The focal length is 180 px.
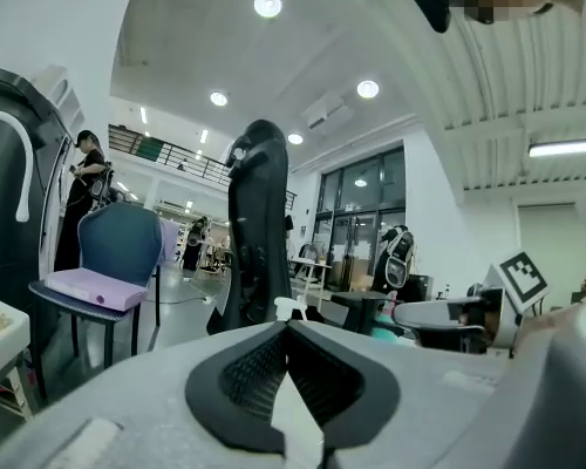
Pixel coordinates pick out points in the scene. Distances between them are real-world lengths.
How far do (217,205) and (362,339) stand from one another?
5.653 meters

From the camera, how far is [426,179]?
331.2cm

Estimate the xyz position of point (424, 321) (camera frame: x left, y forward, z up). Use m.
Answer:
(-0.143, 0.156, -0.095)

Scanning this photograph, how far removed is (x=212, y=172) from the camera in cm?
499.7

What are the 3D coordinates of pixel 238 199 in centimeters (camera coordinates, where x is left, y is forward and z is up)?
(18.9, 59.4, 12.1)

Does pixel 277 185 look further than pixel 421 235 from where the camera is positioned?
No

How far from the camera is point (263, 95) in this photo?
3878 mm

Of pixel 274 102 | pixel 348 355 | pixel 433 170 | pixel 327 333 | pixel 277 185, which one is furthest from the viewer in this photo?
pixel 274 102

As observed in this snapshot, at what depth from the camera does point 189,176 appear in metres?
4.523

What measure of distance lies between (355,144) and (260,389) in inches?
224.08

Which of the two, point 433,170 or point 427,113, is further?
point 433,170

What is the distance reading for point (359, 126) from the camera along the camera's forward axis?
14.298 feet

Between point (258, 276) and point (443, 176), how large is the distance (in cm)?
437.2

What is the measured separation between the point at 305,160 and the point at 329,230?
8.860ft

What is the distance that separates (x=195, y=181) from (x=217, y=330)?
17.186 ft

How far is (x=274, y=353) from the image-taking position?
0.087 meters

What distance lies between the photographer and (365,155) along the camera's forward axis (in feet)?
15.673

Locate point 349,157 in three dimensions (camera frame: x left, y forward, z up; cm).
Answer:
(-173.3, 502.7, 234.0)

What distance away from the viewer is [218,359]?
0.061m

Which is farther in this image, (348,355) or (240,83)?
(240,83)

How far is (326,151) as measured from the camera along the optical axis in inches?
210.24

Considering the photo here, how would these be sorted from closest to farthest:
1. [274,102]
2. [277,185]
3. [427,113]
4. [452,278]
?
[277,185], [427,113], [452,278], [274,102]

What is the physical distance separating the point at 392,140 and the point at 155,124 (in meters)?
6.598
